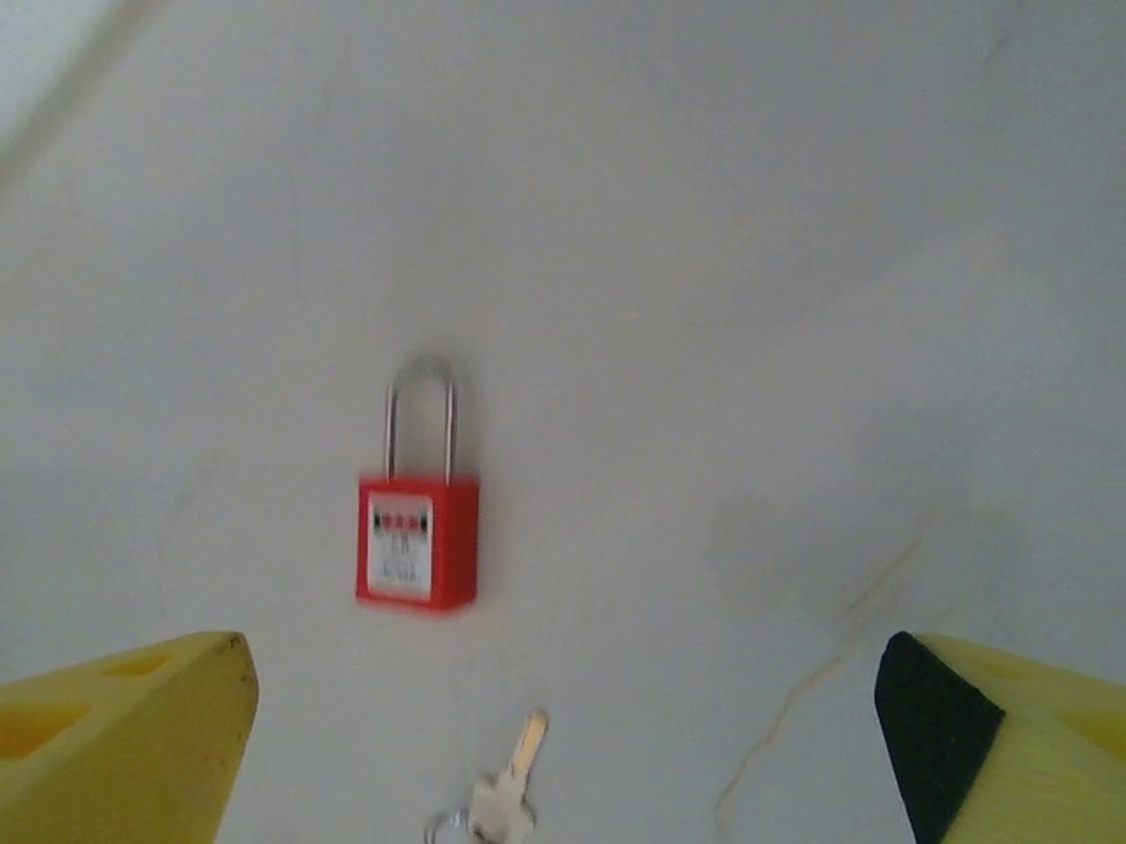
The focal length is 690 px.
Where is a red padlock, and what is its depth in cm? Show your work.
Position in the image: (416, 563)
Edge pixels: (415, 608), (423, 355)
Span in the image = sqrt((423 - 415)**2 + (608 - 355)**2) = 253 px
Actual span ~ 9.1 cm
Distance = focal length * actual span / span in the image = 690 * 9.1 / 253 = 24.8 cm
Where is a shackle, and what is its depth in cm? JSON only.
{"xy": [424, 368], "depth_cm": 25.7}
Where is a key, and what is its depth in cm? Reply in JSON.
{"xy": [502, 818], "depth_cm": 23.6}
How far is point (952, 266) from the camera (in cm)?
18.3
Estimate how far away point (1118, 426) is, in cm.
16.6
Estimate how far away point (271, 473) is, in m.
0.289
